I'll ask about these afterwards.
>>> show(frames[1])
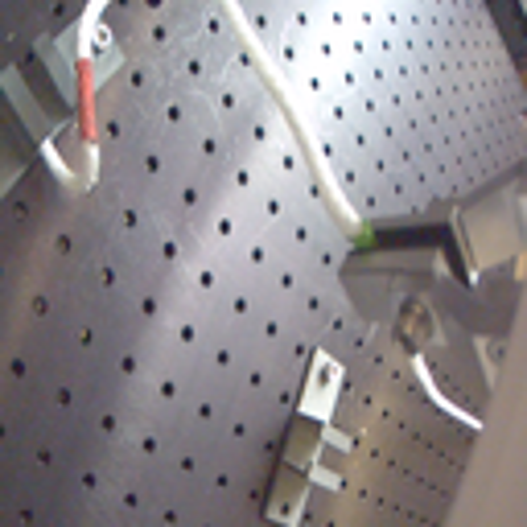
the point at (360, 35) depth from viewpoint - 30.6 cm
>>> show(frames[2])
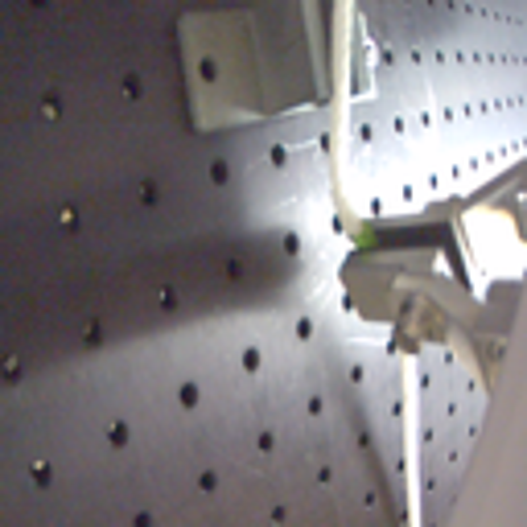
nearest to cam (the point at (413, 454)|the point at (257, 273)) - the point at (257, 273)
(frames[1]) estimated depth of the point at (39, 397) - 18.2 cm
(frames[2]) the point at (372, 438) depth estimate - 18.9 cm
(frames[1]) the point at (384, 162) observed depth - 32.1 cm
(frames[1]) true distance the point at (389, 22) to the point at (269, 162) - 16.1 cm
